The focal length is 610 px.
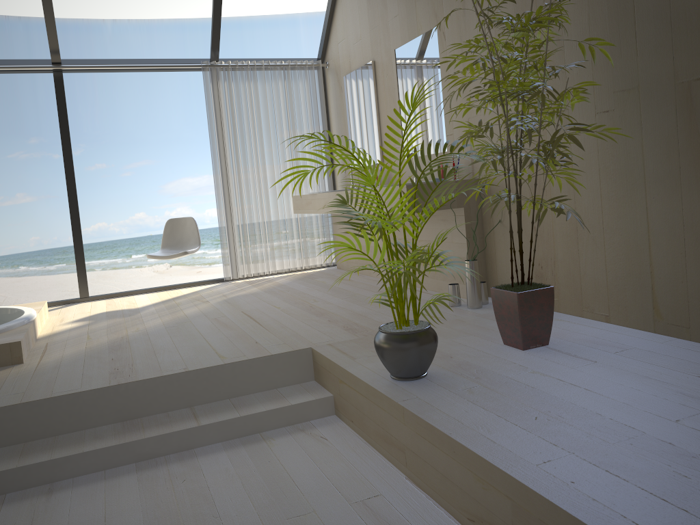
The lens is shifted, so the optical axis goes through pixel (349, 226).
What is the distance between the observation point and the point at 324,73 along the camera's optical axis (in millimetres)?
6233

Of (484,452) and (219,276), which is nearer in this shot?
(484,452)

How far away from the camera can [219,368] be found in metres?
2.89

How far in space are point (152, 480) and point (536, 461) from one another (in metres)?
1.48

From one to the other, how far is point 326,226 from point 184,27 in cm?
1130

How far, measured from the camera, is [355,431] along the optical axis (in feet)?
8.55

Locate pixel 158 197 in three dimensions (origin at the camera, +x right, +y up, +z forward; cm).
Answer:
(-487, 74, 1542)

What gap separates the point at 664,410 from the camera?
1887mm

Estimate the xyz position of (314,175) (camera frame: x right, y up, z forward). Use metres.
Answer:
(-0.36, 0.52, 6.13)

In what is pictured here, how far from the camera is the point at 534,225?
3.44 meters

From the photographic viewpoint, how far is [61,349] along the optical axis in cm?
356

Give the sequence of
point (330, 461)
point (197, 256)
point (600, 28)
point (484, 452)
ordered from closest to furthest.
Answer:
1. point (484, 452)
2. point (330, 461)
3. point (600, 28)
4. point (197, 256)

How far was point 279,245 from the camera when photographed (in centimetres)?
597

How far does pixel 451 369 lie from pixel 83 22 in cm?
1509

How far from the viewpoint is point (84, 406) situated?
267 cm

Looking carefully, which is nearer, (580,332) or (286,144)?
(580,332)

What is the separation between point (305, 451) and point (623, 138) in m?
1.99

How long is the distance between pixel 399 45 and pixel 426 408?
3.30m

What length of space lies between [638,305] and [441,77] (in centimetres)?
208

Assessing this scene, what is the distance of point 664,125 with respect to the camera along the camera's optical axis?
2.59m

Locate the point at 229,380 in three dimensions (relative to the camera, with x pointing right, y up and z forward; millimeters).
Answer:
(-581, -742, 2912)

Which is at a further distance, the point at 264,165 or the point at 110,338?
the point at 264,165

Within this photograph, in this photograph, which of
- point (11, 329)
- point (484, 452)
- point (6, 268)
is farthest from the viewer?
point (6, 268)
